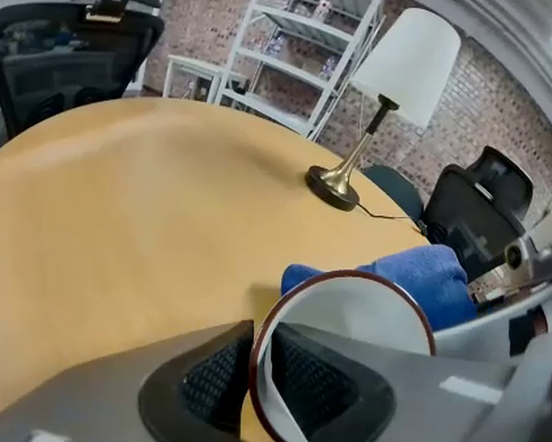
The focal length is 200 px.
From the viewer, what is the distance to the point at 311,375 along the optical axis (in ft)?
0.23

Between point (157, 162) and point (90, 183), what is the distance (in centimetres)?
9.8

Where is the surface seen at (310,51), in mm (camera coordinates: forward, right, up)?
(1753, 398, 1816)

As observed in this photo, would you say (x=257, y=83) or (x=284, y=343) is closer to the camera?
(x=284, y=343)

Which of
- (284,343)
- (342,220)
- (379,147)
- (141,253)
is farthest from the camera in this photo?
(379,147)

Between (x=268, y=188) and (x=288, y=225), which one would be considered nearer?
(x=288, y=225)

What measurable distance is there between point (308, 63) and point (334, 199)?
1801 mm

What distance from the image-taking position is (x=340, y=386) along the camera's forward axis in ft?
0.19

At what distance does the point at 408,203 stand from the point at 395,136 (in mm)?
1308

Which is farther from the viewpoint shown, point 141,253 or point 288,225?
point 288,225

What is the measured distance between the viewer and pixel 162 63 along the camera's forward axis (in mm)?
2327

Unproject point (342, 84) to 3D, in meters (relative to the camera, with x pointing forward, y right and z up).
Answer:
(1.776, 0.693, 1.403)

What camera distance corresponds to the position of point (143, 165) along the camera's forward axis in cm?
23.3

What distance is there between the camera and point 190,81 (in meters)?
2.33

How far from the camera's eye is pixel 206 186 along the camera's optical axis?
0.846ft

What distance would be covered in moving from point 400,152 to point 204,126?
2.19 m

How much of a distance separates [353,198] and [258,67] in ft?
7.83

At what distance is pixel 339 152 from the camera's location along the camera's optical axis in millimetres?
2174

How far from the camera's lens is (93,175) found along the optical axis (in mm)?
181

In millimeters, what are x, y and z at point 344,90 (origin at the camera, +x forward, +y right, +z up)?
(1843, 737, 1372)

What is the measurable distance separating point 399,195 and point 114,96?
1.40 metres

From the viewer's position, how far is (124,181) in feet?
0.65

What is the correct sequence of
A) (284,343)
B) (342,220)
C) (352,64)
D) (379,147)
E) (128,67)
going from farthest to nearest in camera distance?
(379,147)
(352,64)
(128,67)
(342,220)
(284,343)
